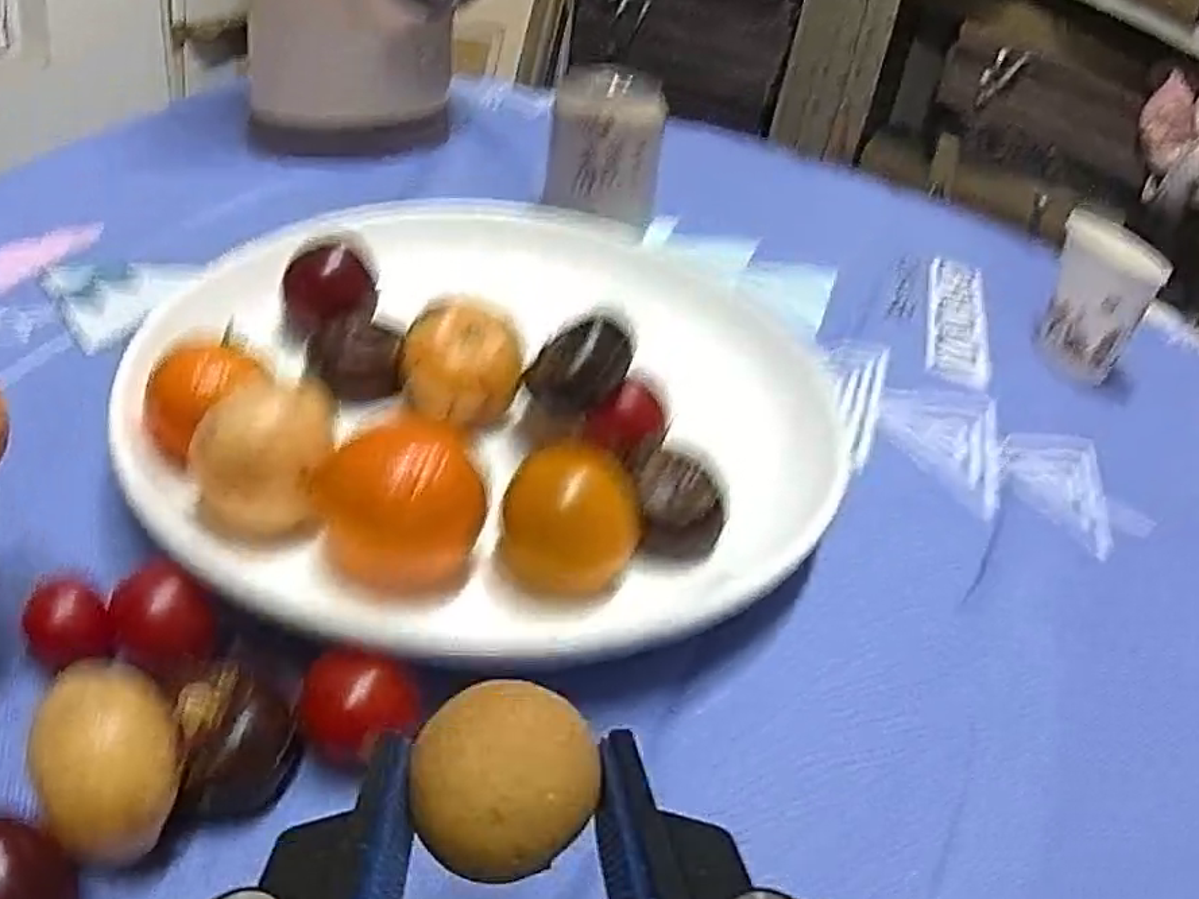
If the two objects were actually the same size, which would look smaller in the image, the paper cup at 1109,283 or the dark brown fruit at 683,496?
the paper cup
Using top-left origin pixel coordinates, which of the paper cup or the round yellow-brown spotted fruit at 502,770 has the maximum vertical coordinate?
the round yellow-brown spotted fruit
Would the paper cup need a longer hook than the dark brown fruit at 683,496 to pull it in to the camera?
yes
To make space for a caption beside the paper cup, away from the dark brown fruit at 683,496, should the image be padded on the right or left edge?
right
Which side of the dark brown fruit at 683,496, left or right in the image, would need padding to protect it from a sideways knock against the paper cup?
right
